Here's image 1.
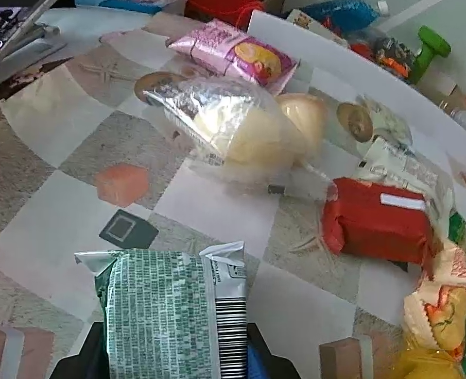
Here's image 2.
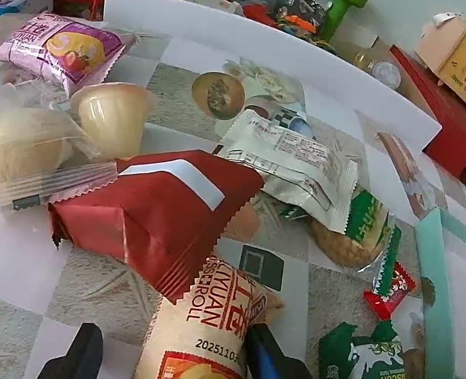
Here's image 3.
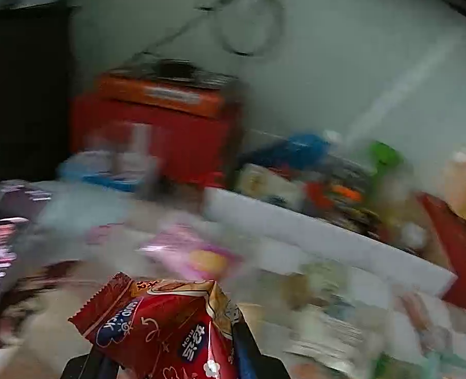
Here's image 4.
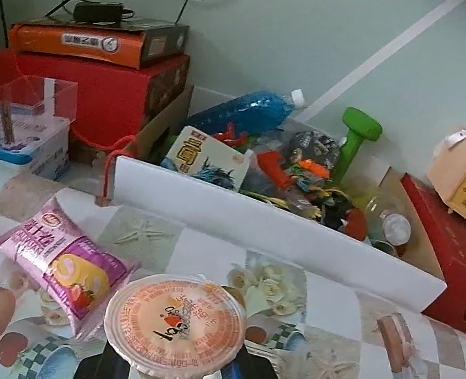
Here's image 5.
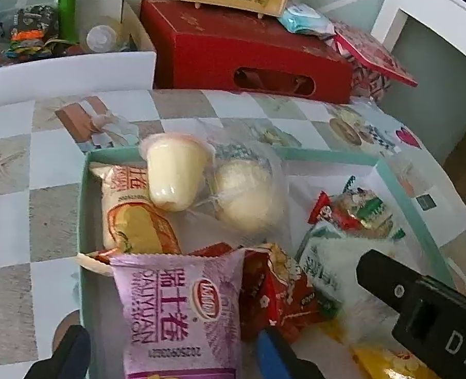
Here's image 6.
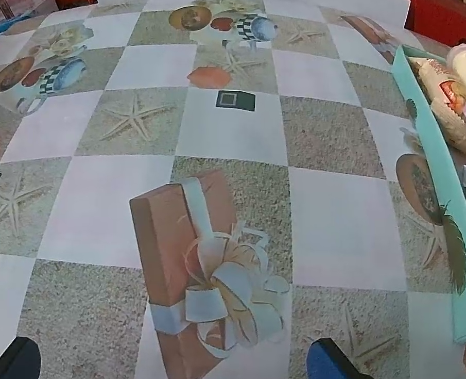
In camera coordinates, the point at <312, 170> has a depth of 17 cm.
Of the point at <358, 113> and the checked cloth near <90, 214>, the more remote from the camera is the point at <358, 113>.
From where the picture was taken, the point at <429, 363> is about 11 cm away.
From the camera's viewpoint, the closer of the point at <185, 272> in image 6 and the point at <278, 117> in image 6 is the point at <185, 272> in image 6.
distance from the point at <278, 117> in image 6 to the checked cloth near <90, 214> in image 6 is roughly 13 cm
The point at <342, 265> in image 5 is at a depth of 17 cm.
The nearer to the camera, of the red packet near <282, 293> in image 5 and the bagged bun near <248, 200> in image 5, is the red packet.
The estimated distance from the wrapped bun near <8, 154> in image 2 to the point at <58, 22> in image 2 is 14 cm.
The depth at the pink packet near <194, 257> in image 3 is 31 cm.
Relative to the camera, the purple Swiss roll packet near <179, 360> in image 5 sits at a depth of 10 cm.
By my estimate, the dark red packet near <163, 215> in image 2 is 10 cm from the camera.
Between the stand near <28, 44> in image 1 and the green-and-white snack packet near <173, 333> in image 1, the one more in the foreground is the green-and-white snack packet.
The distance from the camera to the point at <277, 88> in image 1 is 25 cm.
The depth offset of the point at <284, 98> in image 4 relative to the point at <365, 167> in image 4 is -10 cm.
